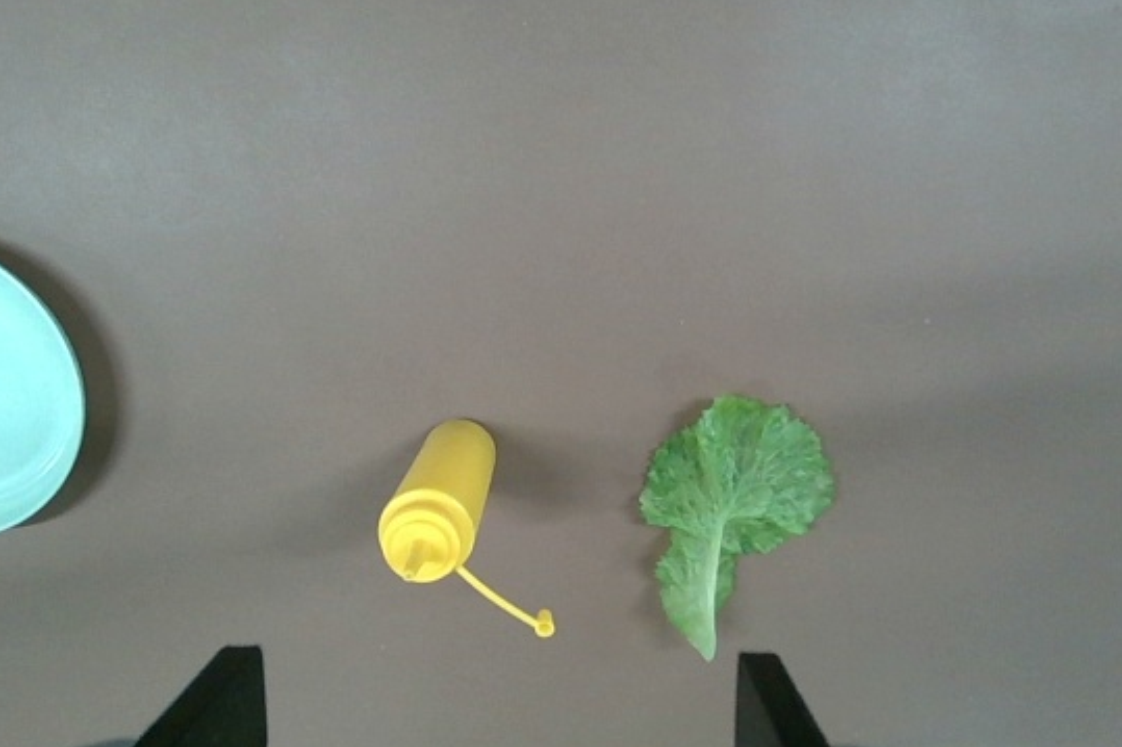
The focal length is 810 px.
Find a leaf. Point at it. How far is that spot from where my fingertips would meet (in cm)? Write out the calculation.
Where the fingertips would meet: pixel (507, 671), depth ≈ 16.4 cm
Leaf: pixel (727, 510), depth ≈ 51.5 cm
Ahead = object depth - fingertip depth = 51.5 - 16.4 = 35.1 cm
Right of the fingertips ≈ 11.7 cm
Down from the fingertips ≈ 2.5 cm
Distance = sqrt(ahead^2 + right^2 + down^2) = sqrt(35.1^2 + 11.7^2 + 2.5^2) = 37.1 cm
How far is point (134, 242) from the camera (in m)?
0.50
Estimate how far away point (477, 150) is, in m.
0.48
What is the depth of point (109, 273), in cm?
50.2
